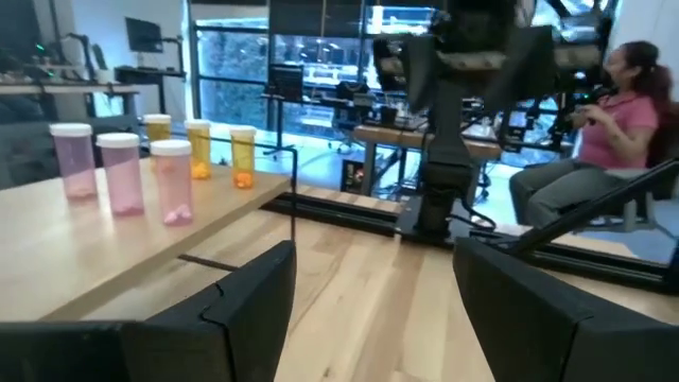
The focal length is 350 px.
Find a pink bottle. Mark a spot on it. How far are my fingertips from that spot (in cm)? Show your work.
Where the fingertips would meet: pixel (374, 254), depth ≈ 11.0 cm
Pink bottle: pixel (119, 143), depth ≈ 25.1 cm
Ahead = object depth - fingertip depth = 25.1 - 11.0 = 14.1 cm
Right of the fingertips ≈ -17.5 cm
Down from the fingertips ≈ -5.6 cm
Distance = sqrt(ahead^2 + right^2 + down^2) = sqrt(14.1^2 + (-17.5)^2 + (-5.6)^2) = 23.2 cm
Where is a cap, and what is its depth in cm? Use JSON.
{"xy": [171, 148], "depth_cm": 25.5}
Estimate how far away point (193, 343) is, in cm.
4.8
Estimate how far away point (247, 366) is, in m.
0.07
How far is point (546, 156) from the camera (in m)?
2.00
